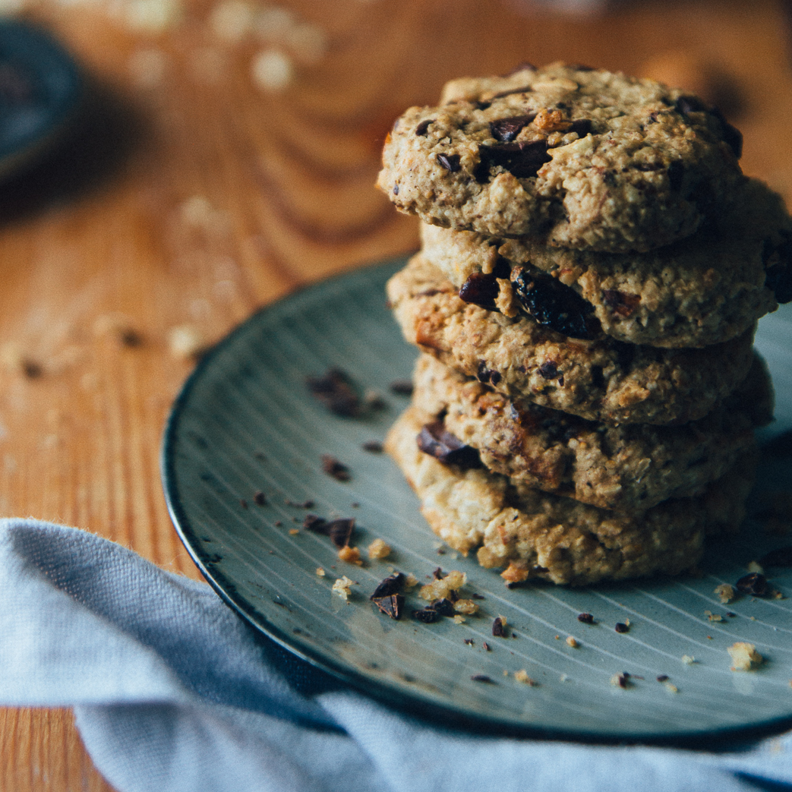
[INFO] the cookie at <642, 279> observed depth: 44 cm
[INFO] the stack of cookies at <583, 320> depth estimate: 44 cm
